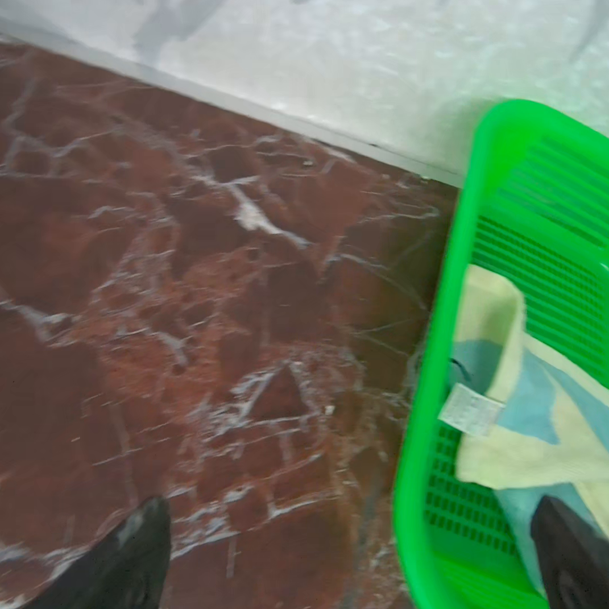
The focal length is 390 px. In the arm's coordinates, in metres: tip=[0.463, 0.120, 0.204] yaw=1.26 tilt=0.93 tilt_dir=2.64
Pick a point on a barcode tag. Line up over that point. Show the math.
Barcode tag: at (469, 411)
Where the gripper would land: (275, 496)
Offset right in the picture ≈ 0.134 m
Offset up in the picture ≈ 0.051 m
Picture right, in the arm's axes = (cos(yaw), sin(yaw)) = (cos(1.26), sin(1.26)) = (0.306, 0.952)
Picture up, in the arm's axes = (-sin(yaw), cos(yaw)) = (-0.952, 0.306)
Move = offset right × picture right + offset up × picture up = 0.134 × (0.306, 0.952) + 0.051 × (-0.952, 0.306) = (-0.008, 0.143) m
Target = tip + move = (0.463, 0.120) + (-0.008, 0.143) = (0.455, 0.263) m
Distance to move = √((-0.008)² + 0.143²) = 0.143 m
Lined up before the move (within 0.02 m)? 0.143 ≥ 0.02, so no
